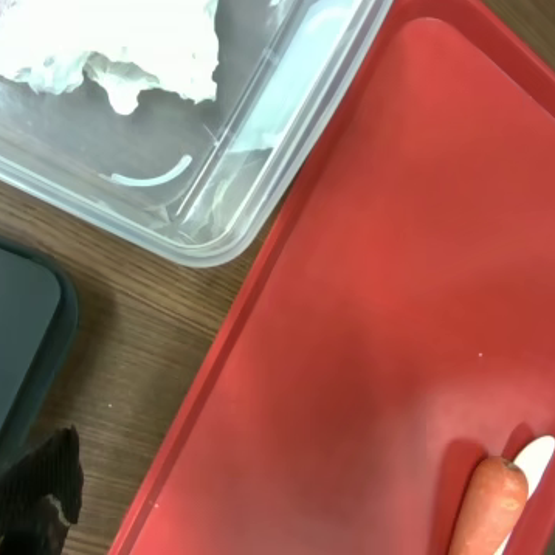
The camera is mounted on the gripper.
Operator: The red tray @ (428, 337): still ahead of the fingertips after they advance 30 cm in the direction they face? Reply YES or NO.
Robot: NO
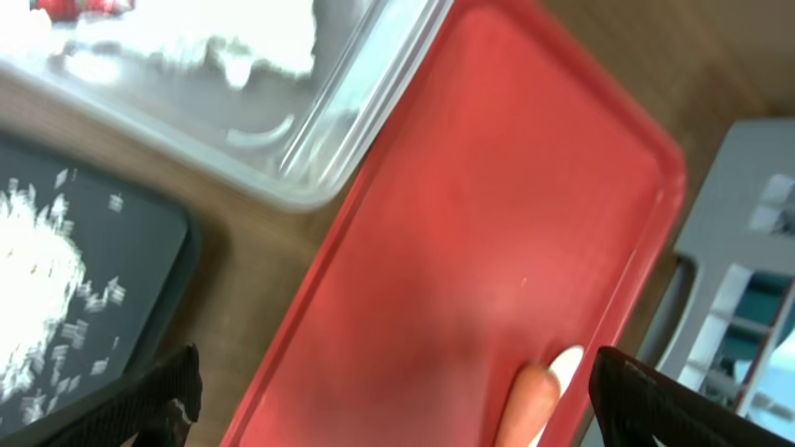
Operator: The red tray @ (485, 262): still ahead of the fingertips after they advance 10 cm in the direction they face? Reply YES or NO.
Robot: YES
